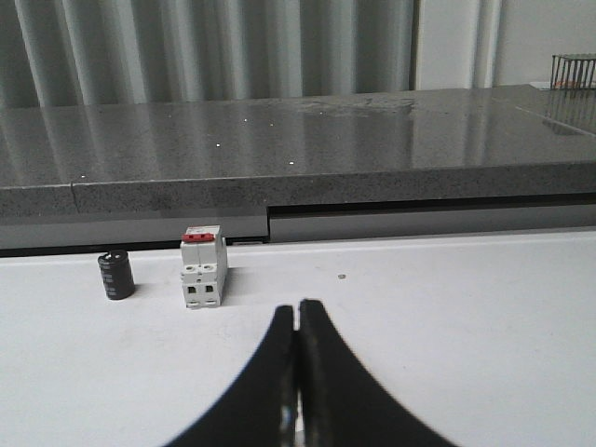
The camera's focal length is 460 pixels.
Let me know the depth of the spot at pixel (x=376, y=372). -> Depth: 37.6 centimetres.
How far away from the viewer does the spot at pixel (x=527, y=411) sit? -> It's 33.3 centimetres away.
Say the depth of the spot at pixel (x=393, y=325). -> Approximately 43.1 centimetres.
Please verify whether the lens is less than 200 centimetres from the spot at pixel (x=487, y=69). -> yes
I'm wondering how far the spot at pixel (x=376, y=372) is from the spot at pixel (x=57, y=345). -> roughly 29.1 centimetres
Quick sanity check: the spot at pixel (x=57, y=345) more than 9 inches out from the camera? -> yes
